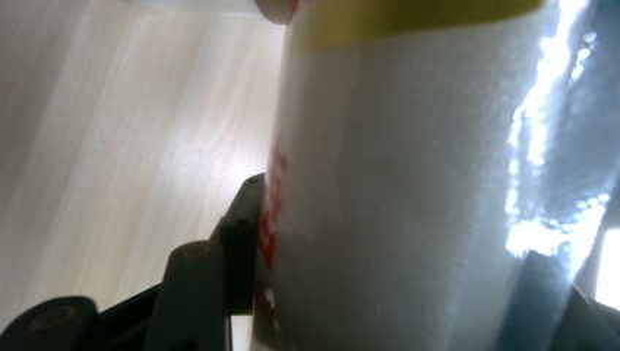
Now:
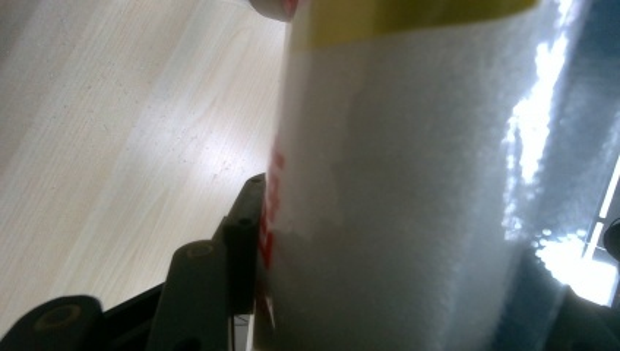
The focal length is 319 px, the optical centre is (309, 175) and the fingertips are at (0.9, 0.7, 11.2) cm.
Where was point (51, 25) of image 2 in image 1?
[83, 67]
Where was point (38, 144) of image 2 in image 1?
[83, 178]
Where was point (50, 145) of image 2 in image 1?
[93, 178]
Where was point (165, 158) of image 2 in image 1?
[196, 178]
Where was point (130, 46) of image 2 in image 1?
[153, 75]
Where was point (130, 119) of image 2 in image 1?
[160, 144]
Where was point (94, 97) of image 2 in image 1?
[126, 128]
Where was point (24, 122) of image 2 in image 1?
[69, 160]
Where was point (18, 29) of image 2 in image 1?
[55, 75]
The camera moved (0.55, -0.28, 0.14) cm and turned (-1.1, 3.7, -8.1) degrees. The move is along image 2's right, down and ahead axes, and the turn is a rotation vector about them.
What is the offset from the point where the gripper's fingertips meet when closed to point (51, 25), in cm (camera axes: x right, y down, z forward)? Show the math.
In image 1: (83, 67)
Lens distortion: small
With the camera's turn undone = (83, 67) rotated by (1.1, -3.7, 8.1) degrees = (68, 21)
Disparity in x = 68 - 51 = 17 px
Pixels from centre = 68 - 309 = -241 px
Depth = (focal length * move right - pixels from centre * move ahead) / disparity = (319 * 0.55 - (-241) * 0.14) / 17 = (175.45 - (-33.74)) / 17 = 209.19 / 17 = 12.3 cm
Right of the camera = (x - centre x) * depth / focal length = (51 - 309) * 12.3 / 319 = -9.9 cm
Down from the camera = (y - centre y) * depth / focal length = (25 - 175) * 12.3 / 319 = -5.8 cm
From the fingertips = (right, down, depth) - fingertips = (-9.9, -5.8, 12.3) - (0.9, 0.7, 11.2) = (-10.8, -6.5, 1.1) cm
Between the fingers? no
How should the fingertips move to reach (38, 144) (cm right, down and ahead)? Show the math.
In image 1: (83, 178)
Lens distortion: small
With the camera's turn undone = (83, 178) rotated by (1.1, -3.7, 8.1) degrees = (53, 137)
Disparity in x = 53 - 38 = 15 px
Pixels from centre = 53 - 309 = -256 px
Depth = (focal length * move right - pixels from centre * move ahead) / disparity = (319 * 0.55 - (-256) * 0.14) / 15 = (175.45 - (-35.84)) / 15 = 211.29 / 15 = 14.1 cm
Right of the camera = (x - centre x) * depth / focal length = (38 - 309) * 14.1 / 319 = -12.0 cm
Down from the camera = (y - centre y) * depth / focal length = (144 - 175) * 14.1 / 319 = -1.4 cm
From the fingertips = (right, down, depth) - fingertips = (-12.0, -1.4, 14.1) - (0.9, 0.7, 11.2) = (-12.9, -2.1, 2.9) cm
Between the fingers? no
